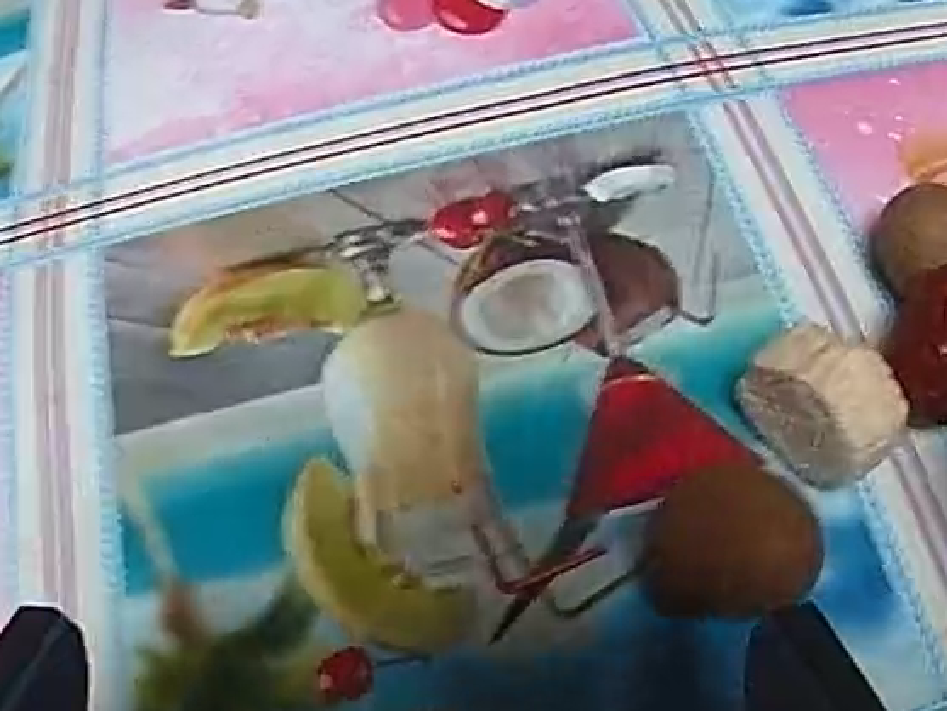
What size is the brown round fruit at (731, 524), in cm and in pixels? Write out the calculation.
True span ≈ 2.1 cm
Edges: (731, 463), (731, 616)
Span in pixels = 616 − 463 = 153 px
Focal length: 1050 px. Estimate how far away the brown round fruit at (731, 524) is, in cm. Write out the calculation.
Distance = focal length × true span / span in pixels = 1050 × 2.1 / 153 = 14.4 cm
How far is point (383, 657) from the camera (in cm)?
15.1
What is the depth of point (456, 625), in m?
0.152
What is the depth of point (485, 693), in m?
0.146
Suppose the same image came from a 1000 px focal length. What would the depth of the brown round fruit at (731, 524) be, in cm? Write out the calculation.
Distance = focal length × true span / span in pixels = 1000 × 2.1 / 153 = 13.7 cm
